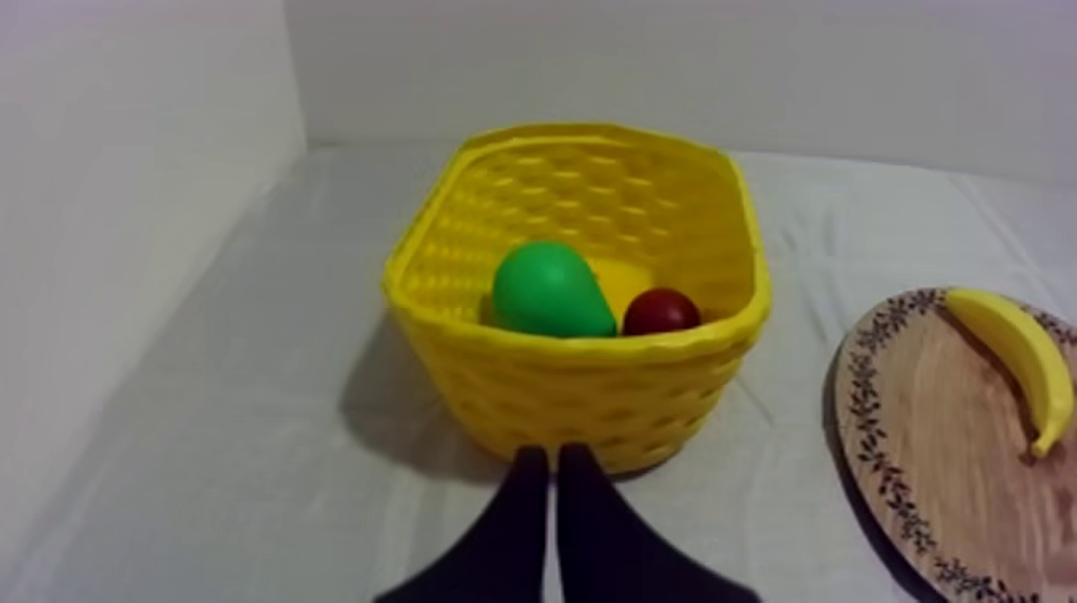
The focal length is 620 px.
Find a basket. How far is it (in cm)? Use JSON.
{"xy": [585, 377], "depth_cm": 24.6}
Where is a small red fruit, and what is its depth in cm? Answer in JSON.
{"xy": [661, 313], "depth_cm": 33.4}
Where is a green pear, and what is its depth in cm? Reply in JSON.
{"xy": [550, 289], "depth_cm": 33.3}
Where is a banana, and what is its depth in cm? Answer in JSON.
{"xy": [1016, 347], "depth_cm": 32.7}
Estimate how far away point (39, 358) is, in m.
0.30
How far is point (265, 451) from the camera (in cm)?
33.1
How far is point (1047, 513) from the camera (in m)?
0.25
